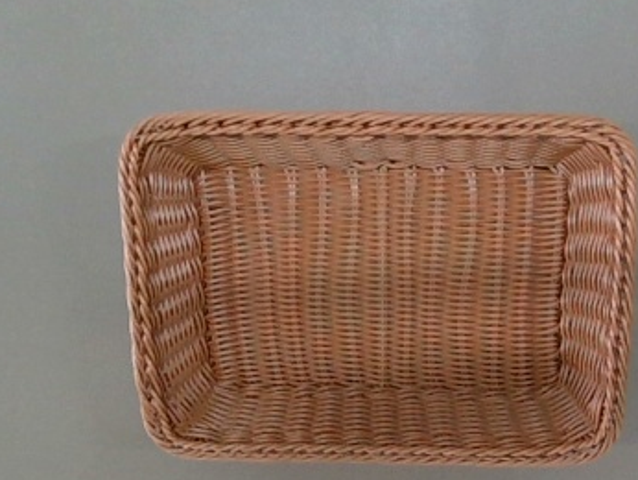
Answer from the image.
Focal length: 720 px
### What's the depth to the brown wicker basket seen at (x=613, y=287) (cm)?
46.4 centimeters from the camera.

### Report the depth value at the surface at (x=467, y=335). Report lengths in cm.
About 53.8 centimeters from the camera.

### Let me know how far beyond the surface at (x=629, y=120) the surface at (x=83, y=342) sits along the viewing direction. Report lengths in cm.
The surface at (x=83, y=342) sits 8.1 centimeters further back.

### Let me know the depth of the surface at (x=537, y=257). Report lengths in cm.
I'd say 52.1 centimeters.

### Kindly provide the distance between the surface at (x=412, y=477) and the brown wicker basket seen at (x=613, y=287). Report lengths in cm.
Straight line: 22.6 centimeters.

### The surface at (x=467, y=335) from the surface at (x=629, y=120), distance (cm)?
Straight line: 19.8 centimeters.

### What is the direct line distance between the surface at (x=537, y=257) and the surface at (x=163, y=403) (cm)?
Looks like 29.2 centimeters.

